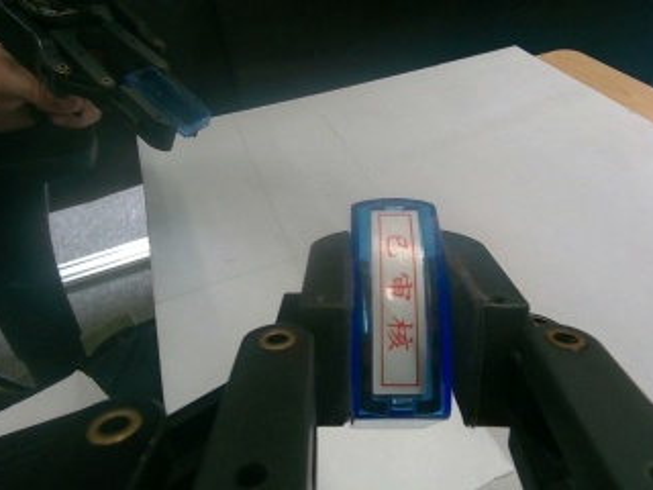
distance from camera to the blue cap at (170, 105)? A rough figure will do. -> 11 in.
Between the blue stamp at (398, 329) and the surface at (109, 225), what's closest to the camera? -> The blue stamp at (398, 329).
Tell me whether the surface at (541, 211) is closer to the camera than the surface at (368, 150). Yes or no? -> Yes.
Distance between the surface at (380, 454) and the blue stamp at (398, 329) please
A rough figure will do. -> 7 in.
